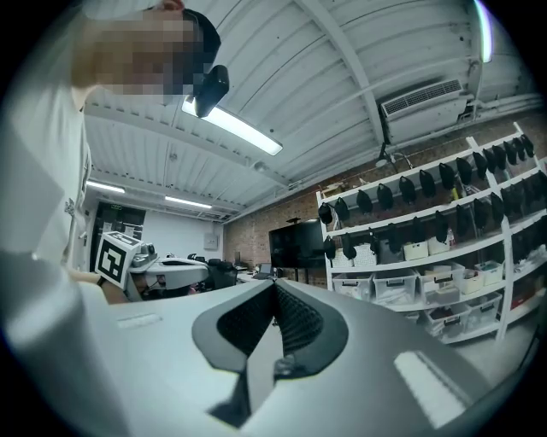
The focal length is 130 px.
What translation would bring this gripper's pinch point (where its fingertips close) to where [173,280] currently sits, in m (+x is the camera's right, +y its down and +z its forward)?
(-0.143, 0.042, 0.046)

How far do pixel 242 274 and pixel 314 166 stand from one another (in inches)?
113.82

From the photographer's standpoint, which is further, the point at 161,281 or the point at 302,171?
the point at 302,171

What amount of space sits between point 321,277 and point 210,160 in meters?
2.780

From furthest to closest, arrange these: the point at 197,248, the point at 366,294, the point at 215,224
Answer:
the point at 215,224 > the point at 197,248 > the point at 366,294

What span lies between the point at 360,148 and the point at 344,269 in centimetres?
196.8

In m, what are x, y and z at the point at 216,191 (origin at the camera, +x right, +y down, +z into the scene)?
(-1.517, -0.663, 3.175)

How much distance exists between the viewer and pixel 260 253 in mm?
3168

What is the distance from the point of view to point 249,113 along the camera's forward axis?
129.7 centimetres

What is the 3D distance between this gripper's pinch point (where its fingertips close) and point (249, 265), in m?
3.628

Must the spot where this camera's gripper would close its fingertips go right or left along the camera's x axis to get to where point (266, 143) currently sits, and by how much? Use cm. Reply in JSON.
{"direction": "left", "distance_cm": 9.2}

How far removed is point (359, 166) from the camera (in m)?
1.771

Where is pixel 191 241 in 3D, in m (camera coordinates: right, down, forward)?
(-3.095, 0.894, 4.255)

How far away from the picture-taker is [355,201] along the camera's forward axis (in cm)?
151.6

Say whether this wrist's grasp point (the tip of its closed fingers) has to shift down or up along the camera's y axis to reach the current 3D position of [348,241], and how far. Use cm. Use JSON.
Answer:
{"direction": "down", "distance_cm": 19.5}

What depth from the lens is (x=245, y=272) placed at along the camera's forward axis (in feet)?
10.128

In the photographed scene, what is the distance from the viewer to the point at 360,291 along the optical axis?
1081 millimetres

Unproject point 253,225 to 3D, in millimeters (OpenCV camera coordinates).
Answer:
(-600, 247, 3581)

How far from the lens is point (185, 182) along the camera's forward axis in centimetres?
259.3

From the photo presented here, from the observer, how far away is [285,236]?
7.007 ft

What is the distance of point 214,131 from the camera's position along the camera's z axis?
1.471 metres

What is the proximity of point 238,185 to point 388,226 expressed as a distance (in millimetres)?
2884

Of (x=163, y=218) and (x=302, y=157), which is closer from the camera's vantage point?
(x=302, y=157)

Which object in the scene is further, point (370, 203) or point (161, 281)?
point (370, 203)

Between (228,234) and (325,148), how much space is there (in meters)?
4.199

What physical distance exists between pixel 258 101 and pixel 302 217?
196.2cm

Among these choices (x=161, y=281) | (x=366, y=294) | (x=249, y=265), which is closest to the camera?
(x=161, y=281)
